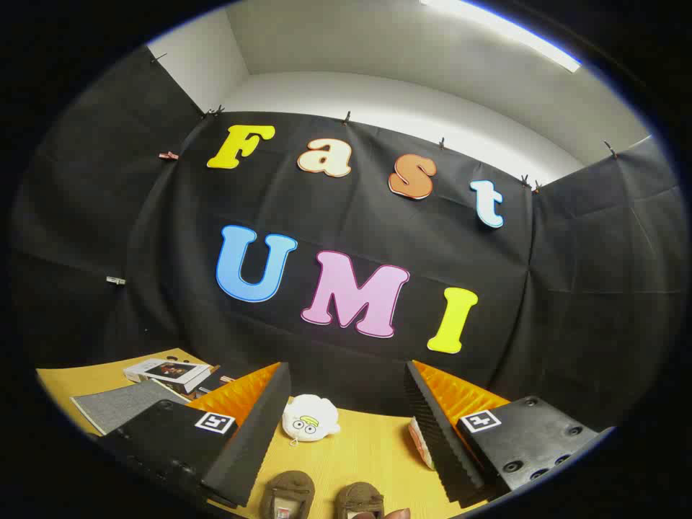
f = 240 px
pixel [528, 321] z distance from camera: 0.830 meters
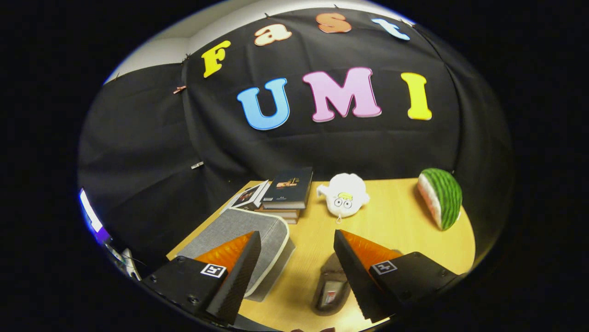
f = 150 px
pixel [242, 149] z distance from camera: 0.914 meters
